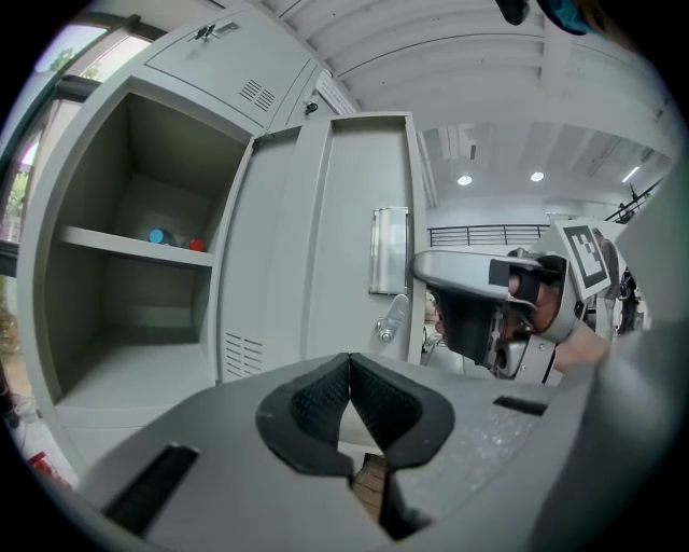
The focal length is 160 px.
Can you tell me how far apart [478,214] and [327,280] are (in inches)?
233.14

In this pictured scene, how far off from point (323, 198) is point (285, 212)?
0.05m

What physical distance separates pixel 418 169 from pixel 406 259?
0.10 m

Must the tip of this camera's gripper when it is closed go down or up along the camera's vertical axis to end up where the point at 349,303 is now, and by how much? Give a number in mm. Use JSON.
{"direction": "up", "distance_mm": 25}

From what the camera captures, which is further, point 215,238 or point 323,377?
point 215,238

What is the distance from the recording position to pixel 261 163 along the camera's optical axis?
21.3 centimetres

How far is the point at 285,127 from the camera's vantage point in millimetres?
194

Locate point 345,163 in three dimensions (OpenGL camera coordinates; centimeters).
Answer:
(-0.1, 14.1, -18.3)

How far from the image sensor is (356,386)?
0.09 meters

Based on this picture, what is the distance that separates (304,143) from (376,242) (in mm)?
170

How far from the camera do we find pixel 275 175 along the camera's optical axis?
198mm

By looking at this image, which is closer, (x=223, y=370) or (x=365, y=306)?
(x=365, y=306)

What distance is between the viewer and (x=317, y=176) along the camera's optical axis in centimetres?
17.0

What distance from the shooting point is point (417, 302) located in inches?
5.44

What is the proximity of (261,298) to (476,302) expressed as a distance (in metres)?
0.22

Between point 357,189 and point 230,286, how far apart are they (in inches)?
8.19

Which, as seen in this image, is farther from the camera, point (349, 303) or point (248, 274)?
point (248, 274)

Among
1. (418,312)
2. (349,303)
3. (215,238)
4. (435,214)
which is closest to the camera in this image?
(418,312)

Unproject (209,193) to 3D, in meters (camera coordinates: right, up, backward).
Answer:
(-0.437, 0.260, -0.399)

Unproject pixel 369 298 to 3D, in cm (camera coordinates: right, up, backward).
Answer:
(2.3, -2.3, -15.7)

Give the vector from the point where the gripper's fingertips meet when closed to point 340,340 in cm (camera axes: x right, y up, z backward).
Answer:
(-1.3, -1.3, -4.7)

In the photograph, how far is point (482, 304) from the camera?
0.11m

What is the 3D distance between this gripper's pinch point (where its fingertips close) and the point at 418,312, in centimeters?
6.6

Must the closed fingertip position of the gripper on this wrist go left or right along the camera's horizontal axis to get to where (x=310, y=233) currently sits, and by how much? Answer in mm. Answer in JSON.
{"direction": "left", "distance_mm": 44}

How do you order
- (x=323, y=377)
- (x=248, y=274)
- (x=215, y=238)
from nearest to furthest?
(x=323, y=377) < (x=248, y=274) < (x=215, y=238)

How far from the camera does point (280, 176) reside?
0.640 ft

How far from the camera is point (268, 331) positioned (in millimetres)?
158
